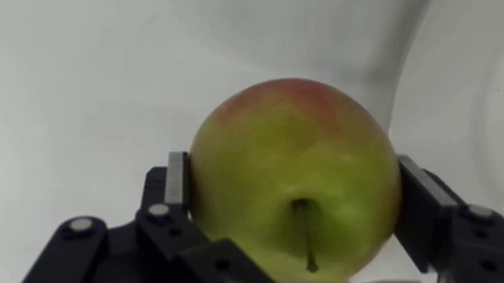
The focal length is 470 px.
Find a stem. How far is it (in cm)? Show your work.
Location: (301, 204)
Endpoints: (301, 198), (308, 271)
Span in the image = sqrt((308 - 301)^2 + (271 - 198)^2) = 73 px
Real span ≈ 2.1 cm
Distance = focal length * real span / span in the image = 470 * 2.1 / 73 = 13.5 cm
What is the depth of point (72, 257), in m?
0.104
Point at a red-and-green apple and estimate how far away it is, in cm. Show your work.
Location: (295, 172)
Endpoints: (205, 119), (389, 237)
Span in the image = sqrt((389 - 205)^2 + (237 - 119)^2) = 219 px
Real span ≈ 6.7 cm
Distance = focal length * real span / span in the image = 470 * 6.7 / 219 = 14.4 cm
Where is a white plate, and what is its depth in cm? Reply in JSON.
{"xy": [502, 87], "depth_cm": 20.5}
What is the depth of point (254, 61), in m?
0.216
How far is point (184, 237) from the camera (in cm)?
11.0
